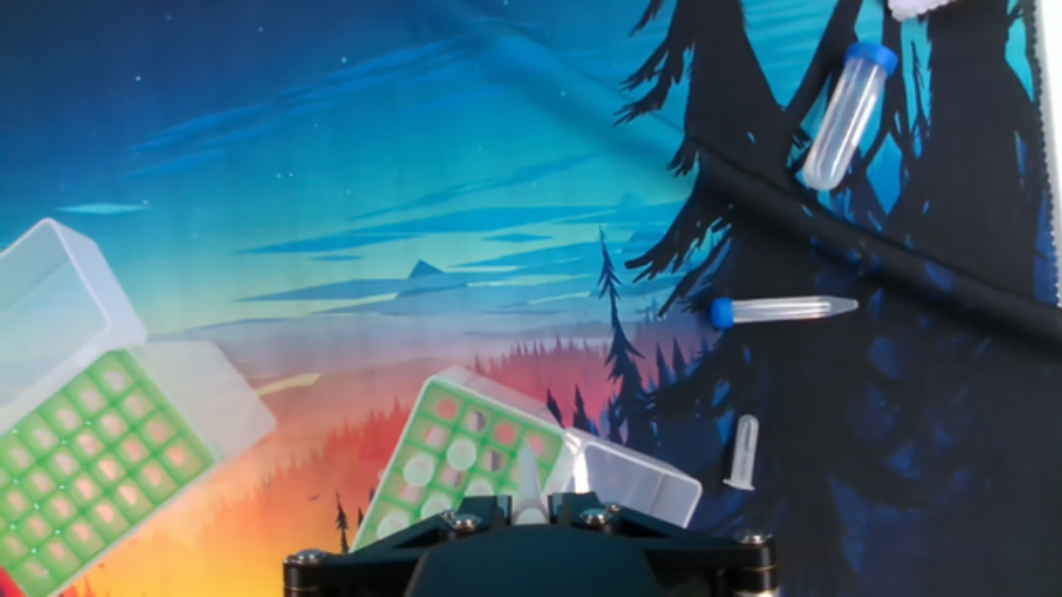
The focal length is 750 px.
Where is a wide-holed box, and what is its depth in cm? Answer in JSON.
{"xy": [473, 465], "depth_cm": 41.3}
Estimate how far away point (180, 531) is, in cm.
54.5
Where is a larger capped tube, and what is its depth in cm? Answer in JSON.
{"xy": [843, 115], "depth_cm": 54.0}
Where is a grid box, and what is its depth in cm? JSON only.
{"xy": [83, 465], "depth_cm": 41.1}
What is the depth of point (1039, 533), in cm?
56.8
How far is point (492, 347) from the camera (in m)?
0.552
